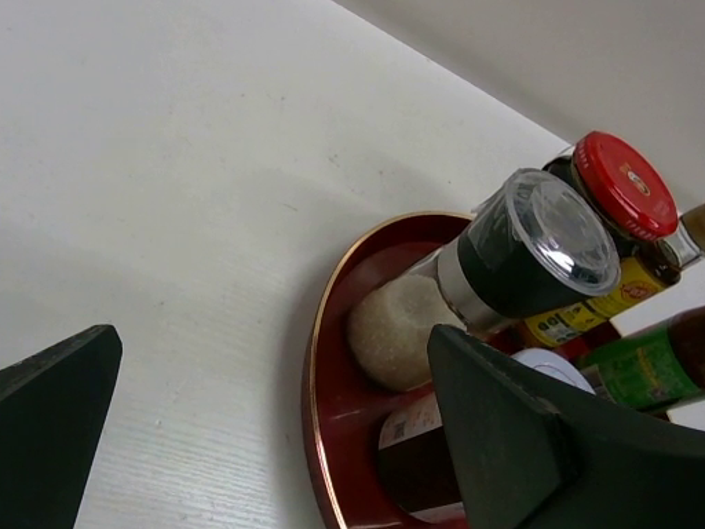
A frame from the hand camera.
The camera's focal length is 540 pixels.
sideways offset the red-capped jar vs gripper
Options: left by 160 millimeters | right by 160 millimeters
right by 160 millimeters
